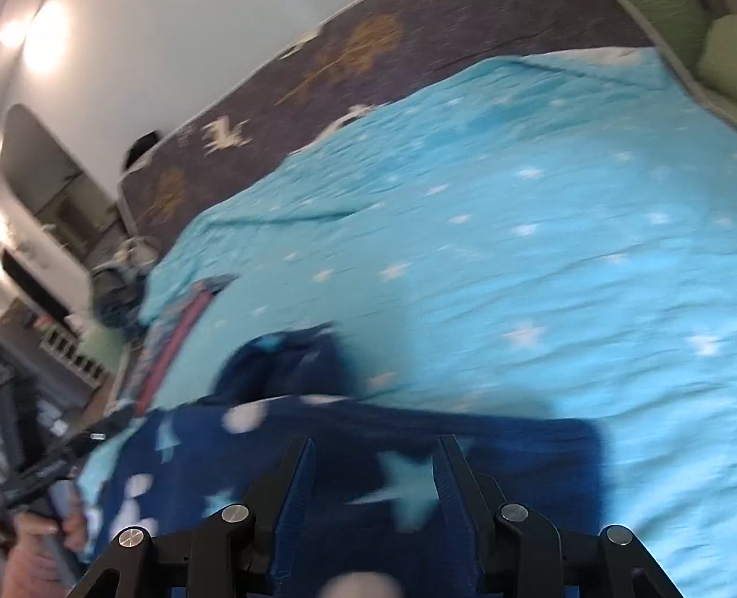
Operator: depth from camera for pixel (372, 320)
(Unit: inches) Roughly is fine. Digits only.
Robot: 12
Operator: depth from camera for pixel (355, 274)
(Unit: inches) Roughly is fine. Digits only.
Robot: 14
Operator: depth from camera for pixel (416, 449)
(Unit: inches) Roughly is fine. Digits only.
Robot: 6
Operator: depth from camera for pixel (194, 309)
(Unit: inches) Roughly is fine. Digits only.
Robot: 22
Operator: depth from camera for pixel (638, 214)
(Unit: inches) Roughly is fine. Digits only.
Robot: 10
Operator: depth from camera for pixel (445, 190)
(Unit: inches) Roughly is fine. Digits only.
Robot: 15
